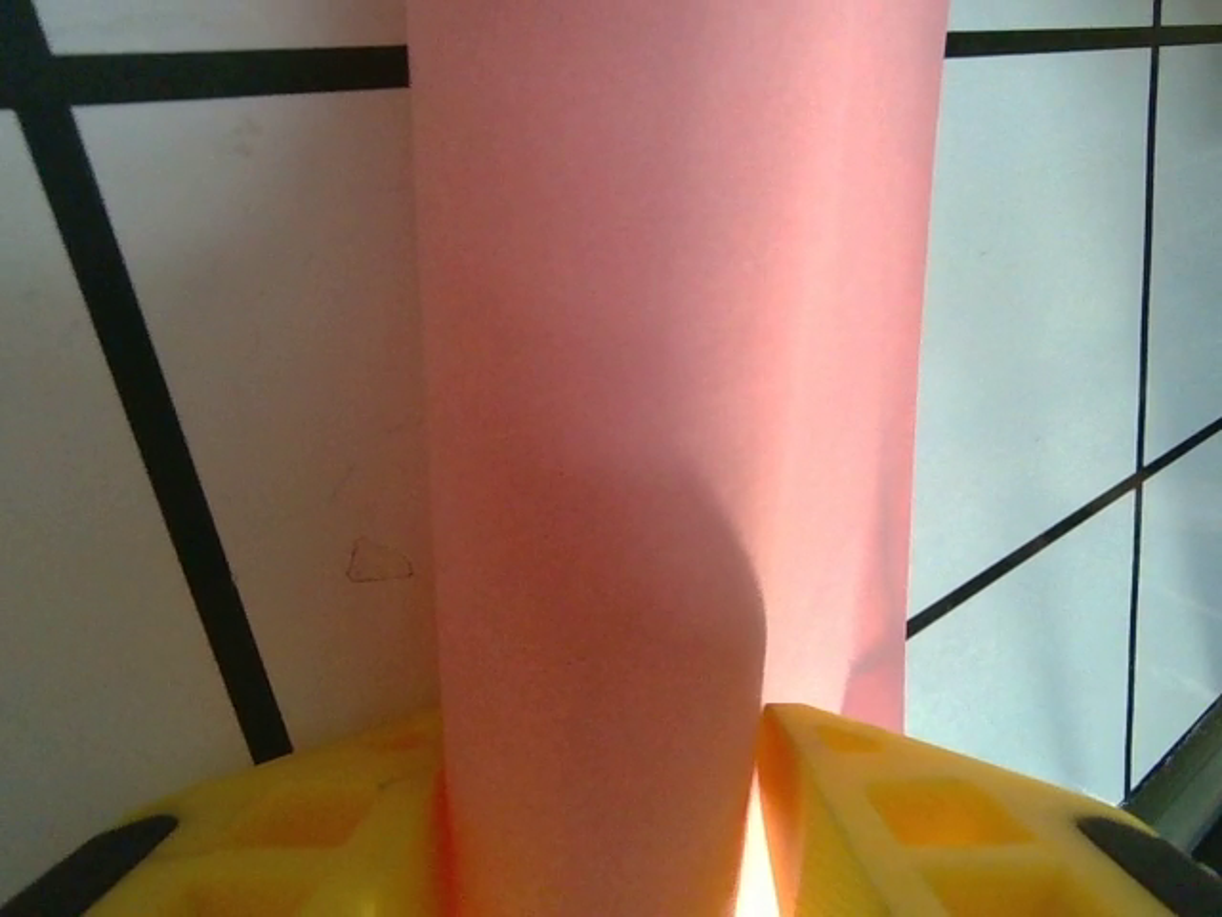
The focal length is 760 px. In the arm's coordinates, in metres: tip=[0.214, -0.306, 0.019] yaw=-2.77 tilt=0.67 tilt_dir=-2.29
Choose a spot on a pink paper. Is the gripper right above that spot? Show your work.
Pink paper: at (673, 205)
Where the gripper would land: (618, 738)
Error right in the image ≈ -0.003 m
Error up in the image ≈ 0.061 m
Image right, in the arm's axes = (cos(yaw), sin(yaw)) = (cos(-2.77), sin(-2.77)) = (-0.932, -0.363)
Image up, in the arm's axes = (-sin(yaw), cos(yaw)) = (0.363, -0.932)
Move = error right · image right + error up · image up = -0.003 · (-0.932, -0.363) + 0.061 · (0.363, -0.932) = (0.025, -0.056) m
Goal = tip + move = (0.214, -0.306) + (0.025, -0.056) = (0.239, -0.362) m
Length of the move = √(0.025² + (-0.056)²) = 0.061 m
Lined up (within 0.02 m)? 0.061 ≥ 0.02, so no
